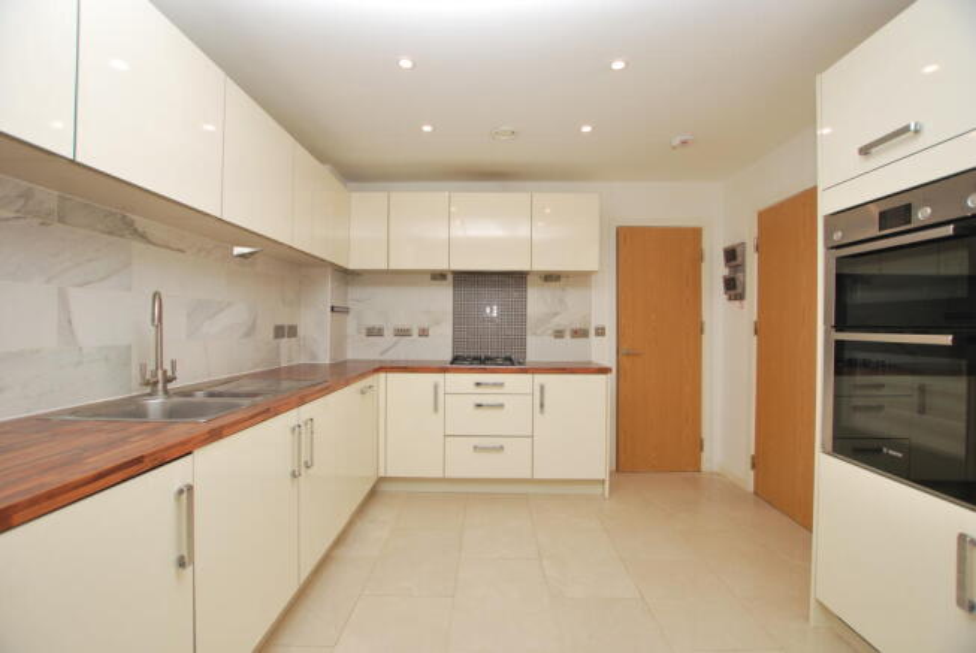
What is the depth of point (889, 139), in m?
1.28
